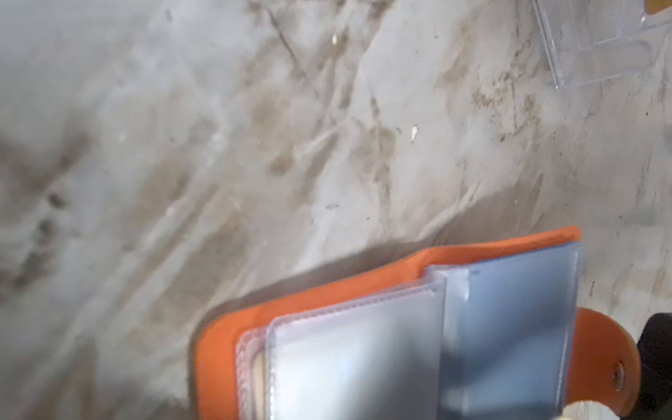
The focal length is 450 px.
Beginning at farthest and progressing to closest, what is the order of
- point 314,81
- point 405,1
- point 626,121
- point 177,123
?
point 626,121 > point 405,1 > point 314,81 > point 177,123

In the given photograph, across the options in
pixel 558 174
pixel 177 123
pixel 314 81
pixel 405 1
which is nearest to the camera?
pixel 177 123

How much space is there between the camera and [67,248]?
63 mm

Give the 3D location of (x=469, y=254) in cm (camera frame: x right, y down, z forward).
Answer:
(3.8, 1.3, 13.3)

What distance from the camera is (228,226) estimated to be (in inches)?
3.34

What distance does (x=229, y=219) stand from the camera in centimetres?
8.5

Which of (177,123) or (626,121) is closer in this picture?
(177,123)

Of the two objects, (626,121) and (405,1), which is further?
(626,121)

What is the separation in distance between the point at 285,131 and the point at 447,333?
70 mm

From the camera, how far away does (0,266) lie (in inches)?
2.26

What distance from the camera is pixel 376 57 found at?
114 millimetres

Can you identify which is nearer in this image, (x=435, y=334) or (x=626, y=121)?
(x=435, y=334)

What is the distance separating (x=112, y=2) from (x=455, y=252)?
101mm

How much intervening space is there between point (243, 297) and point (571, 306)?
10.8 centimetres

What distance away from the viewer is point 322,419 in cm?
9.8

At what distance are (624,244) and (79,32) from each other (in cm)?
36.5

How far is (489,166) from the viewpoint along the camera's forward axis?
0.165 m

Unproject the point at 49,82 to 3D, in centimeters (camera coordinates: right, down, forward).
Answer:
(-4.0, -1.6, 6.2)

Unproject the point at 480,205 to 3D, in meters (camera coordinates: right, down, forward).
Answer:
(0.049, 0.000, 0.162)

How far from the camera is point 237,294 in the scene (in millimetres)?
87

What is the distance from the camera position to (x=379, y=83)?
4.55 inches

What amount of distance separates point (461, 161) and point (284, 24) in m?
0.079
